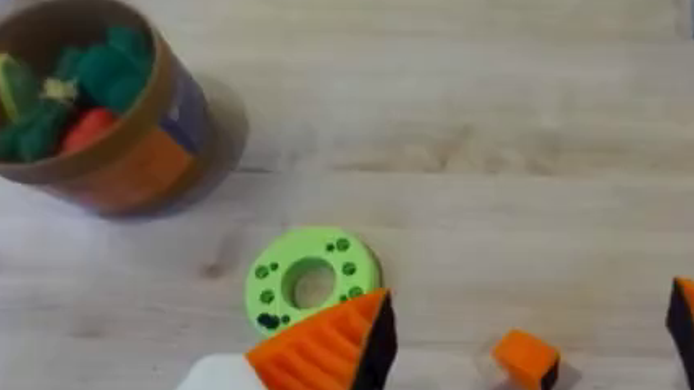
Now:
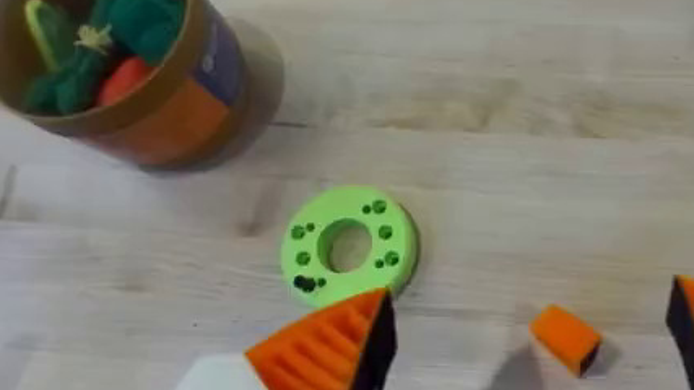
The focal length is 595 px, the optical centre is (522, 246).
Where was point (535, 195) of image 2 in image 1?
[493, 230]
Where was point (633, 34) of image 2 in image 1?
[578, 82]
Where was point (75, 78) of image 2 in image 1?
[39, 128]
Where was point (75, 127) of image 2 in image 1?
[37, 174]
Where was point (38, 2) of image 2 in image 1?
[4, 58]
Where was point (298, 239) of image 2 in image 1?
[262, 278]
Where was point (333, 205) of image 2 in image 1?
[297, 245]
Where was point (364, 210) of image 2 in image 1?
[328, 248]
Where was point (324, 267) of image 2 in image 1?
[287, 304]
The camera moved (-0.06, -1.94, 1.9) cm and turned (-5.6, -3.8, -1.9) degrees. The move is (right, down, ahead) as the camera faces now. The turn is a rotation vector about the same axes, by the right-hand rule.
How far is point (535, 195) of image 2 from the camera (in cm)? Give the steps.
Match in image 1: (493, 230)
Lens distortion: small
Corrected for the turn = (493, 230) rotated by (5.6, 3.8, 1.9) degrees = (534, 171)
Shift in y = 171 - 195 = -24 px
Pixels from centre = 171 - 246 = -75 px
Depth = (focal length × move down - pixels from centre × move ahead) / shift = (595 × (-1.94) - (-75) × 1.9) / (-24) = (-1154.3 - (-142.5)) / (-24) = -1011.8 / (-24) = 42.2 cm
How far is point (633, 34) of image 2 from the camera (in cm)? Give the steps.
Match in image 1: (578, 82)
Lens distortion: small
Corrected for the turn = (578, 82) rotated by (5.6, 3.8, 1.9) degrees = (627, 18)
Shift in y = 18 - 34 = -16 px
Pixels from centre = 18 - 246 = -228 px
Depth = (focal length × move down - pixels from centre × move ahead) / shift = (595 × (-1.94) - (-228) × 1.9) / (-16) = (-1154.3 - (-433.2)) / (-16) = -721.1 / (-16) = 45.1 cm
